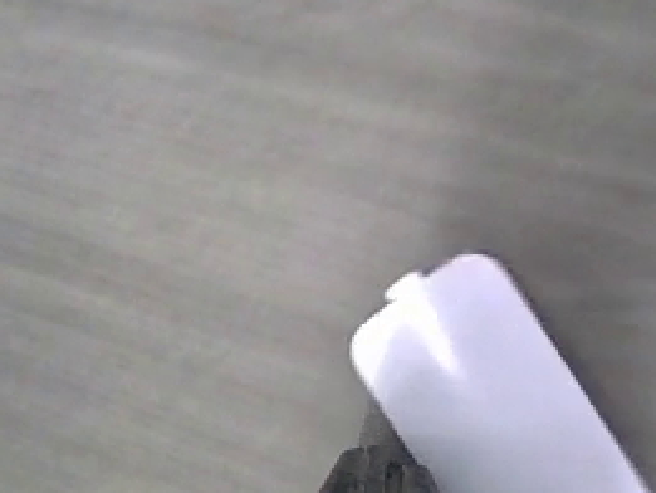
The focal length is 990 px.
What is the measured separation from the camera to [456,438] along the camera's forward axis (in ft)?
0.456

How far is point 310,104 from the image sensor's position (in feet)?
0.481

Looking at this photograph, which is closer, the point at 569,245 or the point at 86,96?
the point at 569,245

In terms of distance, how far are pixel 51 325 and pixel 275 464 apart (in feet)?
0.147

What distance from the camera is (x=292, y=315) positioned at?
151 mm

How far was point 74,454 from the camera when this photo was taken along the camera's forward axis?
0.169m

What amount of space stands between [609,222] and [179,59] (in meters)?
0.068

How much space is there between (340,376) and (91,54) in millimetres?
63

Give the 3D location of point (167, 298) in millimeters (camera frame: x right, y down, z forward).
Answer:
(-25, 9, 159)

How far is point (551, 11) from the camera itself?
5.23 inches

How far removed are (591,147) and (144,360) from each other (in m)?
0.078

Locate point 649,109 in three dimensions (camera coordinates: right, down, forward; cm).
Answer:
(4.2, -1.8, 12.9)

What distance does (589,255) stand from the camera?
13.4 cm

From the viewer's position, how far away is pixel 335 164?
0.480 ft

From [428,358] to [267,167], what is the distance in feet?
0.123

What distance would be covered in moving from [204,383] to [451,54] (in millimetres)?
64

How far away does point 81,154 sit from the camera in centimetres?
16.2

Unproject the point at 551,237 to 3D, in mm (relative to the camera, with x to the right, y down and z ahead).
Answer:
(31, -1, 136)

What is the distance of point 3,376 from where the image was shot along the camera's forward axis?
0.566 ft
